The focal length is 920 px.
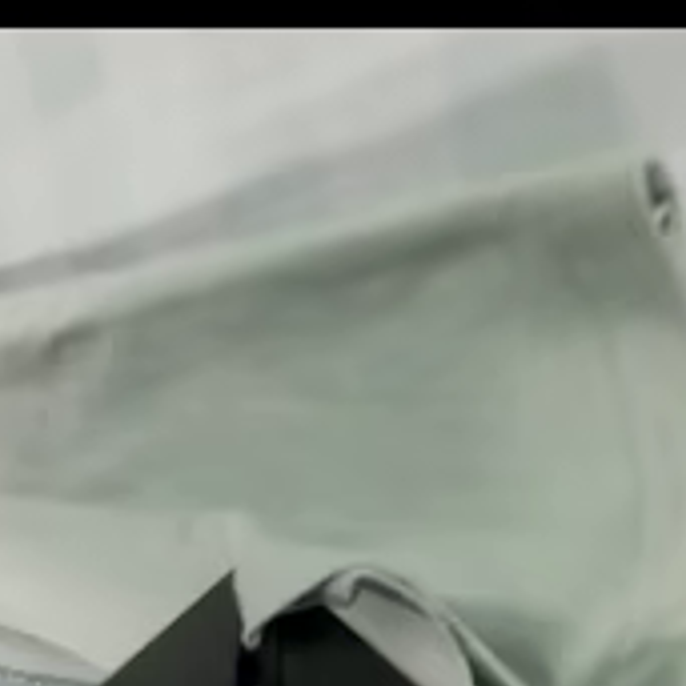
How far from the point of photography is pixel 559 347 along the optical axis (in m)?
0.234

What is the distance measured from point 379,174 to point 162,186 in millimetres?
84

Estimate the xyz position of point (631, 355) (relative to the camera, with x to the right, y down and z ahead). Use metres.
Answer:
(0.067, 0.003, 0.224)

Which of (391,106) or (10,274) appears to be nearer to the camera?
(391,106)

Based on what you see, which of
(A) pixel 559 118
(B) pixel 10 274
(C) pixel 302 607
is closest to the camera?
(C) pixel 302 607

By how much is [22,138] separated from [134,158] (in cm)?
6.1

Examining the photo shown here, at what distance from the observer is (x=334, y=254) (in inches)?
10.17

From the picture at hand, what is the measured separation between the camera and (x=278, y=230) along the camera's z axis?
275mm

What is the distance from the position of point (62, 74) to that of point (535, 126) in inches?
6.81

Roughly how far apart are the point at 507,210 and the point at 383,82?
48 mm

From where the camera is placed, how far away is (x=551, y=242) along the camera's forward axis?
22.8 cm

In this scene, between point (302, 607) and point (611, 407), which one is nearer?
point (302, 607)

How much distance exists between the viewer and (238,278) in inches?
10.94

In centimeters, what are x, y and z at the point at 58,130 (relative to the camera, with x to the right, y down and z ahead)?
(-10.1, -7.6, 32.4)

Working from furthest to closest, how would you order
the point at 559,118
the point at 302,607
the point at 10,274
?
the point at 10,274
the point at 559,118
the point at 302,607

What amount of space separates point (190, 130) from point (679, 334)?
15.5 centimetres

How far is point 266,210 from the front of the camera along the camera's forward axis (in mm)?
277

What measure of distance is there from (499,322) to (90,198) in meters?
0.159

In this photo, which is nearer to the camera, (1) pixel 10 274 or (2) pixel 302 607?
(2) pixel 302 607

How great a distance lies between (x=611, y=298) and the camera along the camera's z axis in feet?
0.737

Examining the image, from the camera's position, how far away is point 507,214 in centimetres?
23.1

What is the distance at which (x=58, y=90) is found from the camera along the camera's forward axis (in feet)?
1.048

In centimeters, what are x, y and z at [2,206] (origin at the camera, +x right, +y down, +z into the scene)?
(-13.3, -5.4, 35.4)
